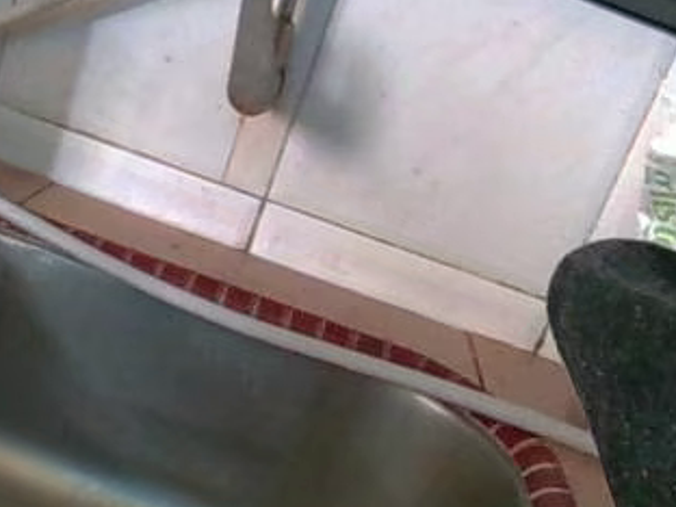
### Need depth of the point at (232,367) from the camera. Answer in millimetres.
Roughly 489 millimetres.

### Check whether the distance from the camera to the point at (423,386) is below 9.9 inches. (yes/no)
no

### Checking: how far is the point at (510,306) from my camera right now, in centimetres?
It's 57.4 centimetres away.

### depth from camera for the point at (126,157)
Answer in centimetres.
Roughly 55.1 centimetres from the viewpoint.

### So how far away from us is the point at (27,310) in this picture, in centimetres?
About 48.3 centimetres from the camera.

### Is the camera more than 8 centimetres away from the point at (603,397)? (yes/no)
yes

